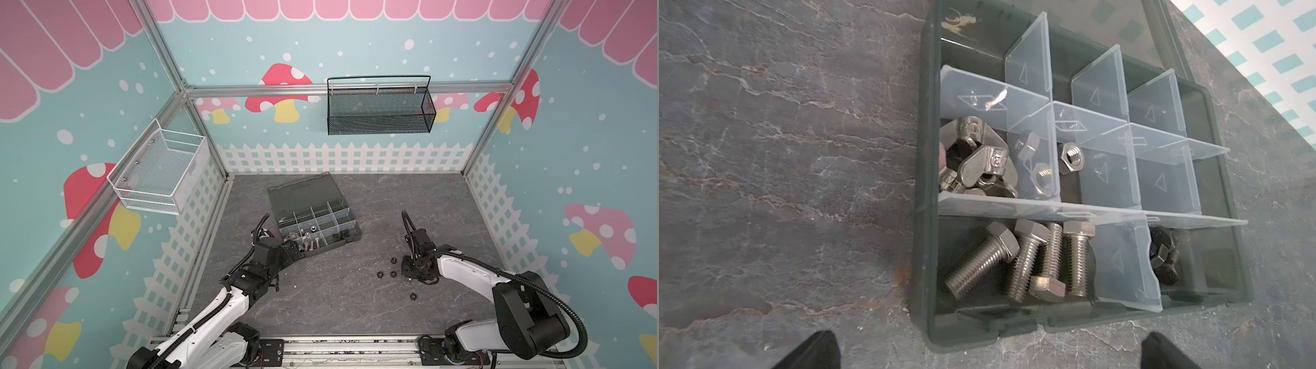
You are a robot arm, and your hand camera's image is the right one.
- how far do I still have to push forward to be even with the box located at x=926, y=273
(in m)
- About 0.05 metres.
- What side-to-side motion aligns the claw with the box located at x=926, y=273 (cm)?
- Left 3 centimetres.
